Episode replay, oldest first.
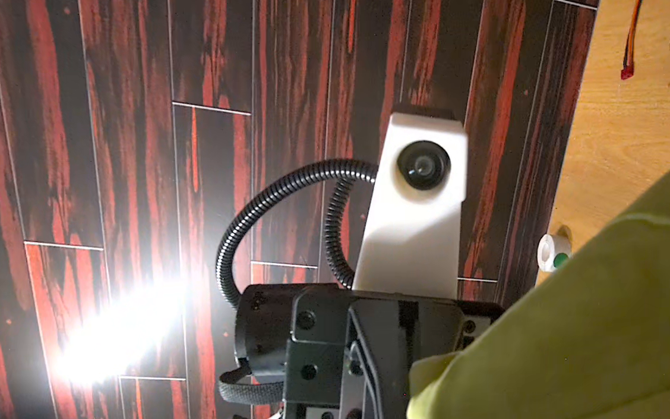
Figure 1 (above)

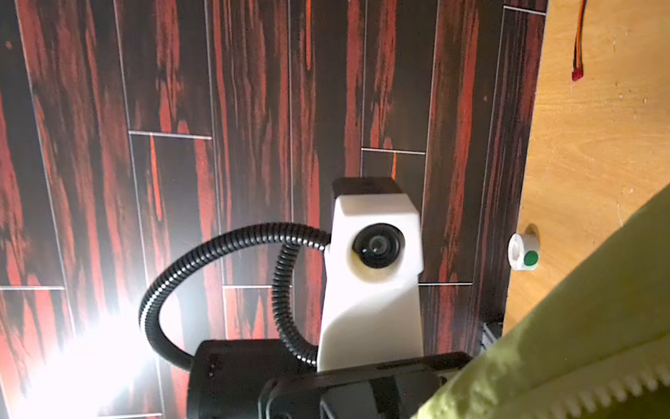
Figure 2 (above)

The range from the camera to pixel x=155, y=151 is 67.8 centimeters.
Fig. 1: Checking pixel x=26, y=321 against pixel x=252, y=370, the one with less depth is pixel x=252, y=370.
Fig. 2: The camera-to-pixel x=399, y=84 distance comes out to 66.5 centimeters.
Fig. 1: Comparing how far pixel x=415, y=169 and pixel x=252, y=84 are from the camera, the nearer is pixel x=415, y=169.
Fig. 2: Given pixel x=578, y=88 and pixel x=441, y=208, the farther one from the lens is pixel x=441, y=208.
